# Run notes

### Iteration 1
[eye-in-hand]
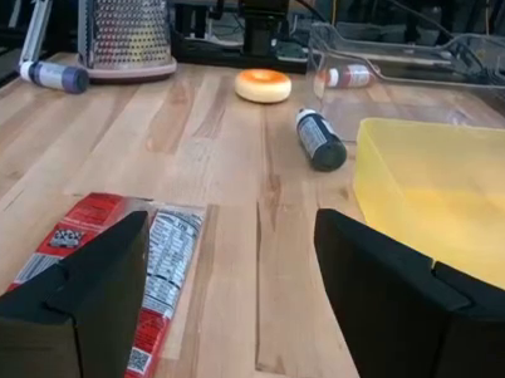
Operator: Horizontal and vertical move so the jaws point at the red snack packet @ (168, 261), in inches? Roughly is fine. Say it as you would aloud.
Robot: one inch left, then four inches down
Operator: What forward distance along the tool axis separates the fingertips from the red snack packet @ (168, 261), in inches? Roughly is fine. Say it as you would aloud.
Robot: six inches
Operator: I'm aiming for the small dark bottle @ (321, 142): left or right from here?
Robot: right

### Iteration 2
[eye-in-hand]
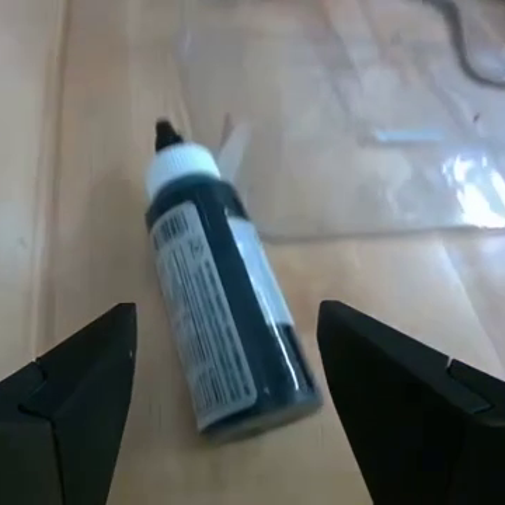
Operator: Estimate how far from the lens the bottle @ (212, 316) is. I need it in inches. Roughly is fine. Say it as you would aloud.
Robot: five inches
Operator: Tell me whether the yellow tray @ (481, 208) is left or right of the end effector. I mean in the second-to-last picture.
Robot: right
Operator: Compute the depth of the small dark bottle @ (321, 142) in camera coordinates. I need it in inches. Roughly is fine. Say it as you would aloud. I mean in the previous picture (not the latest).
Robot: sixteen inches
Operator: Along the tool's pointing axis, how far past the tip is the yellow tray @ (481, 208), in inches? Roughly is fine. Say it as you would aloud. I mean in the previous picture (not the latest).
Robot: ten inches
